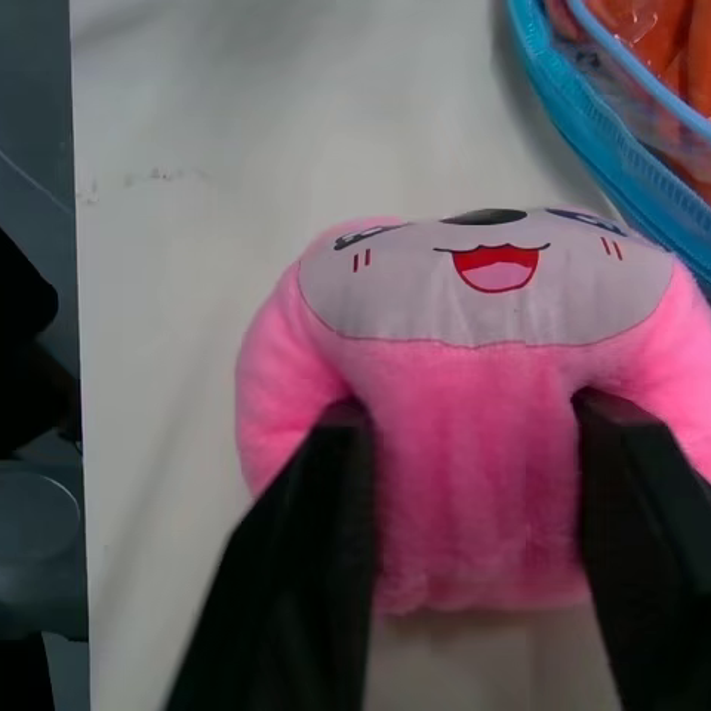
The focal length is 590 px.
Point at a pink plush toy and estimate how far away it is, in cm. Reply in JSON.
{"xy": [465, 325], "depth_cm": 8.1}
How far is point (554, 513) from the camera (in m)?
0.084
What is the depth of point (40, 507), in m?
0.295
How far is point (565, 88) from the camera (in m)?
0.164
